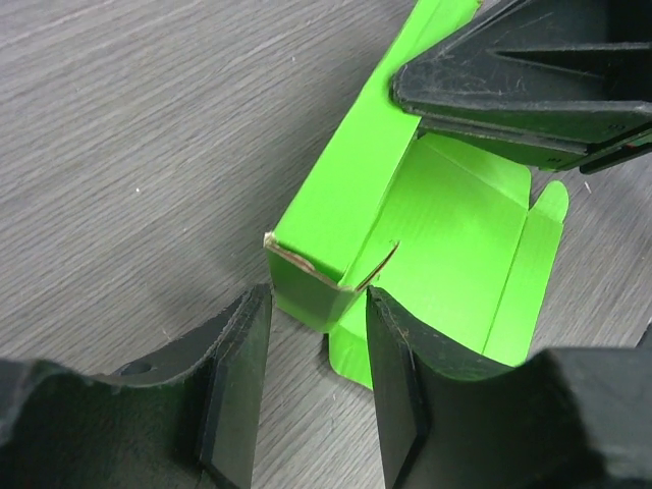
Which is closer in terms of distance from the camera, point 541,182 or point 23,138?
point 23,138

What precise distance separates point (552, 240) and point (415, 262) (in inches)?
3.88

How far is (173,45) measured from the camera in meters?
0.189

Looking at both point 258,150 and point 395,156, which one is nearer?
point 395,156

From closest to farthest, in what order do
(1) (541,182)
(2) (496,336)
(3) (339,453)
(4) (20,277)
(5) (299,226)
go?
(5) (299,226) → (4) (20,277) → (3) (339,453) → (2) (496,336) → (1) (541,182)

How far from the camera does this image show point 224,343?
90 mm

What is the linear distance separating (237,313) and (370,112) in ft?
0.244

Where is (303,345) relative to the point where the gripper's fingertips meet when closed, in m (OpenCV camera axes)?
(-0.008, 0.027, 0.033)

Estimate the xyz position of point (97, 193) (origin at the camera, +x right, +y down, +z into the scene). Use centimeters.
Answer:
(-9.5, -2.2, 16.4)

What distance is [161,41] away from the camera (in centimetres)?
18.7

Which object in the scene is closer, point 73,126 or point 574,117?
point 574,117

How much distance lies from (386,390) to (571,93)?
0.115m

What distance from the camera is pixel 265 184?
0.191 meters

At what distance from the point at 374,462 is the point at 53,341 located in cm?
14.4

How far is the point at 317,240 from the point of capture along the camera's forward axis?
114 mm

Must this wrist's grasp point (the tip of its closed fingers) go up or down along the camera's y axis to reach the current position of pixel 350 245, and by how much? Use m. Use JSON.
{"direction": "up", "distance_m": 0.019}

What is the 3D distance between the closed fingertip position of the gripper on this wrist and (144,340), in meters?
0.074

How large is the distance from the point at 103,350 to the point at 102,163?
0.253 feet

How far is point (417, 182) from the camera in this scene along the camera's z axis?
0.726 ft

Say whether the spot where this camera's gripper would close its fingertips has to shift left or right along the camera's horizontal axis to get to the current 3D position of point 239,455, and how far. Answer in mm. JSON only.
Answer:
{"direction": "left", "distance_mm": 18}

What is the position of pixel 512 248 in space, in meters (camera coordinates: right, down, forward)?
(0.109, 0.001, 0.234)

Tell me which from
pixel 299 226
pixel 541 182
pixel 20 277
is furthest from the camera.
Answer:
pixel 541 182

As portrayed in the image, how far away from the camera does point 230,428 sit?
85 mm

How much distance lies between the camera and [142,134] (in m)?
0.176

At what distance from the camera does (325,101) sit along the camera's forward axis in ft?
0.698

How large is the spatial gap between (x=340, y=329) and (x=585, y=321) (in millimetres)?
167

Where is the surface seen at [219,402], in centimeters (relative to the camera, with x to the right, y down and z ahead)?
(-2.1, 3.0, 7.6)
